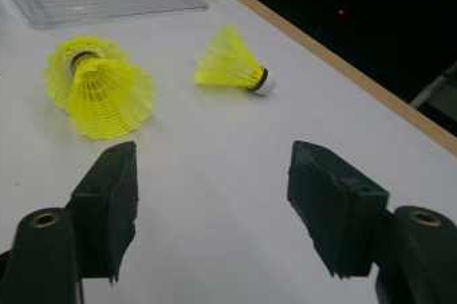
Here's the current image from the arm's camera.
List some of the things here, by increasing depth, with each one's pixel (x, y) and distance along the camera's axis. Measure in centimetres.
- yellow shuttlecock: [60, 64]; 21.9 cm
- yellow shuttlecock: [107, 98]; 24.3 cm
- yellow shuttlecock: [225, 59]; 27.3 cm

